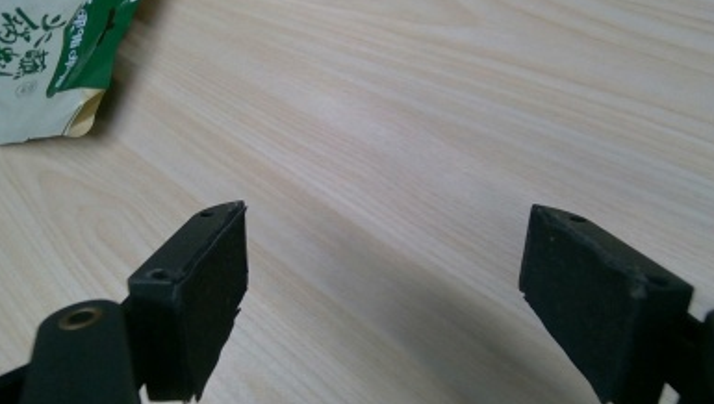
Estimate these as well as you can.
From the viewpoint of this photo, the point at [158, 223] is 171 mm away.
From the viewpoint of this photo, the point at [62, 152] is 199 mm away.
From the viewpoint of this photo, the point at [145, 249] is 168 mm away.
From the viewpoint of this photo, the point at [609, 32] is 159 mm away.
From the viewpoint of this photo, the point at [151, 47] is 214 mm away.
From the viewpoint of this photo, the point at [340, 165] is 163 mm away.
